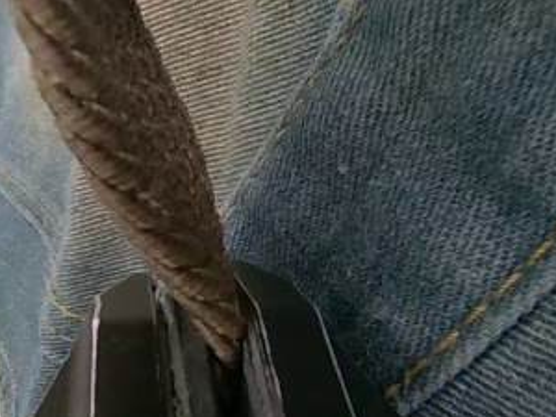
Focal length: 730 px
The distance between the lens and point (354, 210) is 4 inches.
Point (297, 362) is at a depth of 3 inches.
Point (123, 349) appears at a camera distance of 3 inches.
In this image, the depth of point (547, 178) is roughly 3 inches.
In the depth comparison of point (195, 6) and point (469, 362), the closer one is point (469, 362).
